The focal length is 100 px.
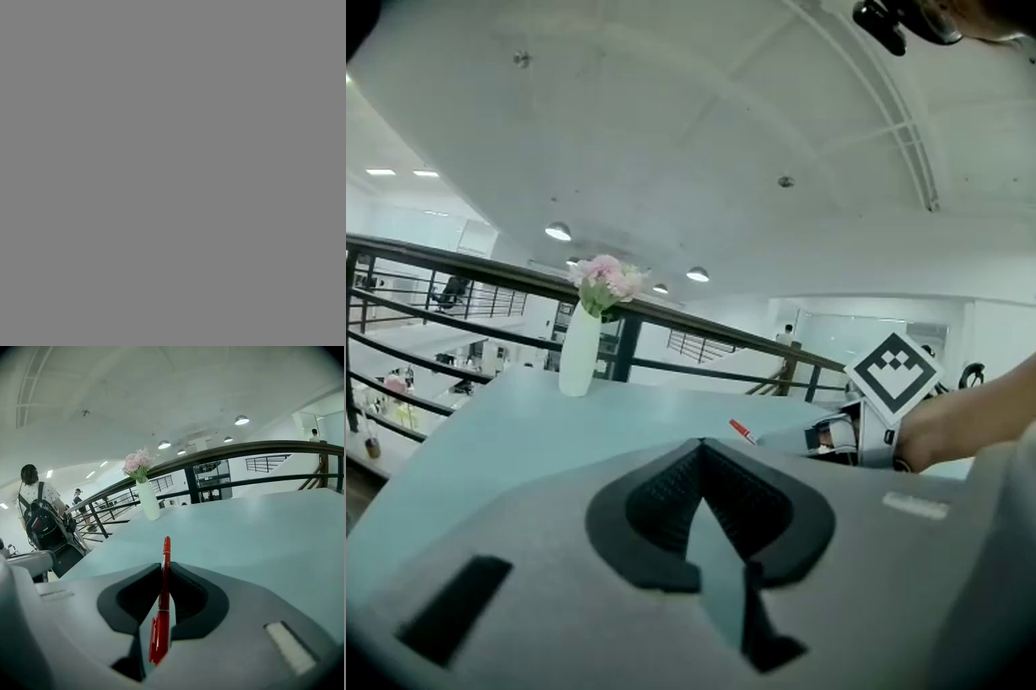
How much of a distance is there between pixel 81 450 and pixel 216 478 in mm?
8371

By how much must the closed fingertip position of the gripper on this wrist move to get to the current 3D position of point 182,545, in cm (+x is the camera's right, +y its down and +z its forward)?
(4.6, 3.6, 20.8)

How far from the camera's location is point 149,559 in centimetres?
28.8

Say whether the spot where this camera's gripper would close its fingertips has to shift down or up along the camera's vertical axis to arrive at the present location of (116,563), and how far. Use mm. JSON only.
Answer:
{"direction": "down", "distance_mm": 104}

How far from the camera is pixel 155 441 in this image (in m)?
4.271

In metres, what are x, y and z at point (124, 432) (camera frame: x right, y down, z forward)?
(-1.666, -3.074, 2.756)

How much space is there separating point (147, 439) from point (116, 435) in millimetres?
1562

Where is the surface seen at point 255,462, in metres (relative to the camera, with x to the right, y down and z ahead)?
(5.183, -3.293, 4.824)

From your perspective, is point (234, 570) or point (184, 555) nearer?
point (234, 570)

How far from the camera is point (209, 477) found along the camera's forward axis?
25.240 ft

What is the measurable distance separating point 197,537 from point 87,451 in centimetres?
409.8

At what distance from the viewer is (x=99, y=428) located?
201.5 centimetres

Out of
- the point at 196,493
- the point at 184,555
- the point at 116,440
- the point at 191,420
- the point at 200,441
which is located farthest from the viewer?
the point at 200,441

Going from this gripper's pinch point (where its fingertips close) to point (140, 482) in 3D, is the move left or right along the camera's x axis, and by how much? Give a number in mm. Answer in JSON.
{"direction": "left", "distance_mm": 126}

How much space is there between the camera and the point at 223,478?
735.2 cm

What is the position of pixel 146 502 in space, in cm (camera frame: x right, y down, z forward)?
(-11.6, -7.3, 45.7)

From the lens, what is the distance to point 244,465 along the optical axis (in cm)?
608.6

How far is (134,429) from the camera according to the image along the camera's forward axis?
2.894 metres

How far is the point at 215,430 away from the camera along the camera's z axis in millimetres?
4682

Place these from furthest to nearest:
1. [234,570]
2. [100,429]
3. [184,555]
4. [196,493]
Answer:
[100,429] > [196,493] > [184,555] > [234,570]

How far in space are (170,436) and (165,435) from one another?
1.435 ft

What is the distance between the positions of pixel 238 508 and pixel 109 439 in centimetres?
422.0

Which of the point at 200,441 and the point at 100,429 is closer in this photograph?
the point at 100,429

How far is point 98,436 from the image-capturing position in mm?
2210

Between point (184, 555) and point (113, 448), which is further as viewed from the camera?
point (113, 448)

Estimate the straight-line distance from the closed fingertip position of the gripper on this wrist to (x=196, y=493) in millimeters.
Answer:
695

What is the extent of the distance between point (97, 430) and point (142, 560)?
392.0 centimetres
